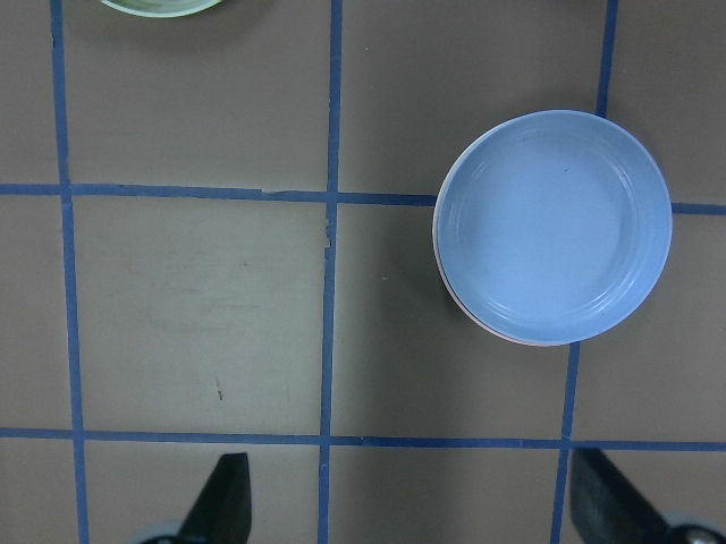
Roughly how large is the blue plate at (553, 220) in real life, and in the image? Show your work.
Real span ≈ 21.3 cm
Edges: (438, 260), (667, 195)
Apparent span = √((667 - 438)² + (260 - 195)²) = 238 px
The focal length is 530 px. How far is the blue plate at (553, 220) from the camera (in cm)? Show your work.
Depth = focal length · real span / apparent span = 530 · 21.3 / 238 = 47.4 cm
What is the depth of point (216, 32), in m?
0.47
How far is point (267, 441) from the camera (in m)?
0.55
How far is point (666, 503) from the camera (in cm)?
57.1
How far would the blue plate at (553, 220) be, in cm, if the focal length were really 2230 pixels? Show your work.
Depth = focal length · real span / apparent span = 2230 · 21.3 / 238 = 199.6 cm
